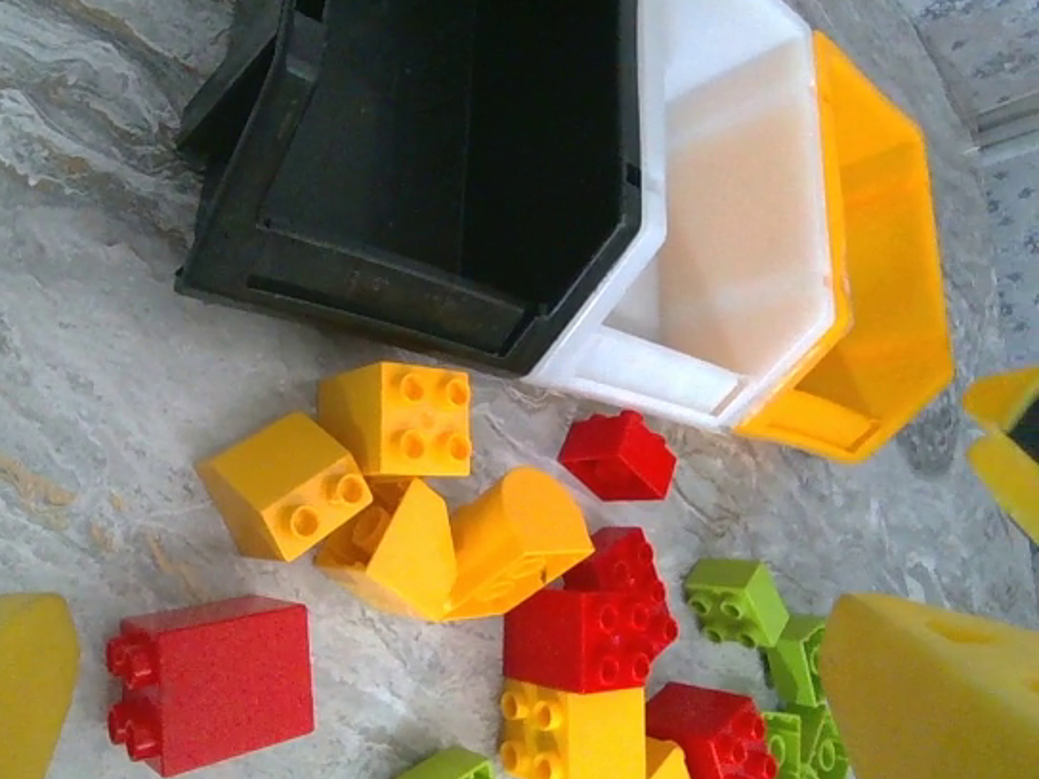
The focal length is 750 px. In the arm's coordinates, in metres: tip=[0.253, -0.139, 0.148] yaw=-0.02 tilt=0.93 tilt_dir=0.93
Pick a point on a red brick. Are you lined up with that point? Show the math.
Red brick: pixel (209, 678)
Spot straight below the gripper: (130, 592)
Offset right in the picture: about 0.010 m
Offset up in the picture: about -0.019 m
Picture right, in the arm's axes = (cos(yaw), sin(yaw)) = (cos(-0.02), sin(-0.02)) = (1.000, -0.020)
Picture up, in the arm's axes = (-sin(yaw), cos(yaw)) = (0.020, 1.000)
Move = offset right * picture right + offset up * picture up = 0.010 * (1.000, -0.020) + (-0.019) * (0.020, 1.000) = (0.010, -0.019) m
Goal = tip + move = (0.253, -0.139) + (0.010, -0.019) = (0.263, -0.158) m
Length of the move = sqrt(0.010^2 + (-0.019)^2) = 0.021 m
Lined up (within 0.02 m)? 0.021 >= 0.02, so no
